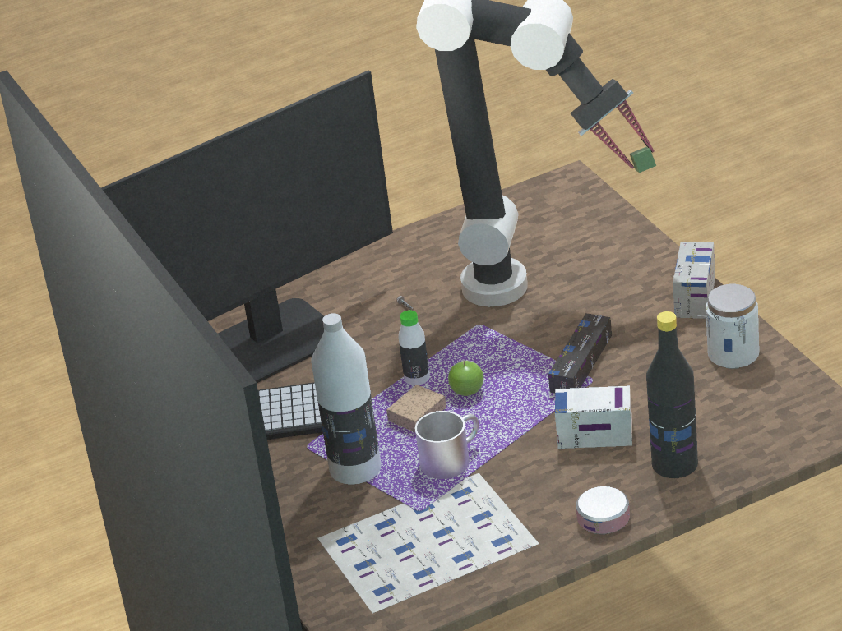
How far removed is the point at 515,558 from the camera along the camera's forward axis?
3858 millimetres

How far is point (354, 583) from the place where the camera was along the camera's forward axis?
3849mm

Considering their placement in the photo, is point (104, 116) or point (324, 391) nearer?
point (324, 391)

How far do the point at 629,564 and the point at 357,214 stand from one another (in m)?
1.193

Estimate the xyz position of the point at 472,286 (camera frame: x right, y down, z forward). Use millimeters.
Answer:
(93, -53, 4411)

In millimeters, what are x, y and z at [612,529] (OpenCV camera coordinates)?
(306, 342, 3873)

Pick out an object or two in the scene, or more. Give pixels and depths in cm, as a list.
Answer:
- bottle (345, 405): 394.7 cm
- mug (444, 443): 398.7 cm

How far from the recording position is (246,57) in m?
7.073

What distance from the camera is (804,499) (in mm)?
5255

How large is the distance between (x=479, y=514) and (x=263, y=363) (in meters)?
0.585

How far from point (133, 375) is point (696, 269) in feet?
3.396

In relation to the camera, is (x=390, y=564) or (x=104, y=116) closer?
(x=390, y=564)

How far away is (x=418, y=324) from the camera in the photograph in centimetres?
419.1

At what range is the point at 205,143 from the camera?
161.49 inches

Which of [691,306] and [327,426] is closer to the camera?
[327,426]

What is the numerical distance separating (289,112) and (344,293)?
453mm

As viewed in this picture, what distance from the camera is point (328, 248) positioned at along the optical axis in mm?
4364

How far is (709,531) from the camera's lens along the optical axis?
17.082ft
